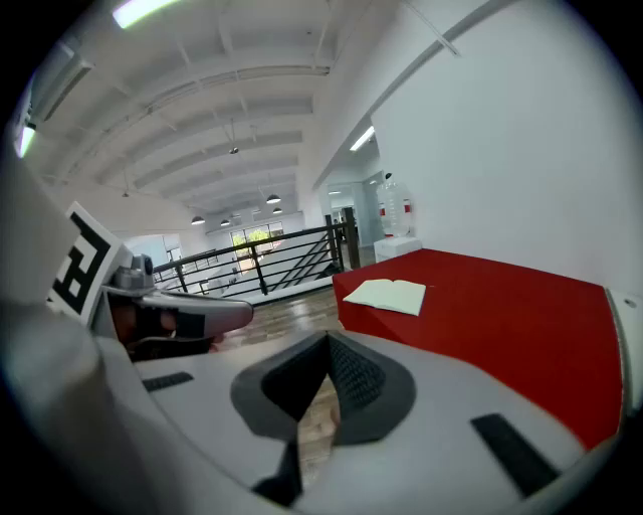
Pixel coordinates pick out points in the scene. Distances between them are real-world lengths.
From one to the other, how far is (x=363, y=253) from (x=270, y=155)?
14.807ft

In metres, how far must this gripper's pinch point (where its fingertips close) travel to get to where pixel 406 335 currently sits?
0.385

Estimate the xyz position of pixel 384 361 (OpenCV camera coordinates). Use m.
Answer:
(0.026, 0.046, 0.055)

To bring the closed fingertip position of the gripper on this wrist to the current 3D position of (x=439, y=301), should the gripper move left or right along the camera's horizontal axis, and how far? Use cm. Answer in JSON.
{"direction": "right", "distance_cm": 41.9}

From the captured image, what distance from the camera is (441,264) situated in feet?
2.460

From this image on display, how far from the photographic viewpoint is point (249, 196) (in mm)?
5727

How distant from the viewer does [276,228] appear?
6.087 metres

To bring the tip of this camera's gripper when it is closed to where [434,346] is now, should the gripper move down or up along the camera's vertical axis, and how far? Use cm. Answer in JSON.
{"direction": "down", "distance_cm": 17.4}

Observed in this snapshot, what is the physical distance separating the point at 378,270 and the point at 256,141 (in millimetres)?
4935

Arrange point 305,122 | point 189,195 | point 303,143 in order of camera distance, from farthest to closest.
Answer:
point 189,195 → point 303,143 → point 305,122

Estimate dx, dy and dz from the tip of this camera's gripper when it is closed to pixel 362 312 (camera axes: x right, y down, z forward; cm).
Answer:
(16.3, 18.1, 48.9)

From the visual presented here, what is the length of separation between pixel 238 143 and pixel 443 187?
5.050 meters

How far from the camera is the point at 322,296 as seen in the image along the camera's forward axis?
2.396 m

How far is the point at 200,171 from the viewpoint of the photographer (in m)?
3.878

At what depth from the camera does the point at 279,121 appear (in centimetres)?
304.1

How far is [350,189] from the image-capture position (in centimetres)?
538.9

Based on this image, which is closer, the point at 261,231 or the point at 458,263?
the point at 458,263

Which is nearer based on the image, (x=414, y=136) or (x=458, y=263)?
(x=458, y=263)

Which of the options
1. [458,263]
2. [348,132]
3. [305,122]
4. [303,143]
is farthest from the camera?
[303,143]

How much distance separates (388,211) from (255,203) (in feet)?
19.970

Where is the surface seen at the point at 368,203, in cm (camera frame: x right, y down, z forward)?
(160.1, -190.5, 526.5)

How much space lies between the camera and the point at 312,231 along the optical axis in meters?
2.521

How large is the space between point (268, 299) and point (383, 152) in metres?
2.603

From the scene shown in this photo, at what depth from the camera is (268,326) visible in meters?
1.818

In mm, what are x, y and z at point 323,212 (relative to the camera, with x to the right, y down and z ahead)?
(-45, -1393, 4791)

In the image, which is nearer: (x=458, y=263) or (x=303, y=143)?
(x=458, y=263)

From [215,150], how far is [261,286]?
426.1 centimetres
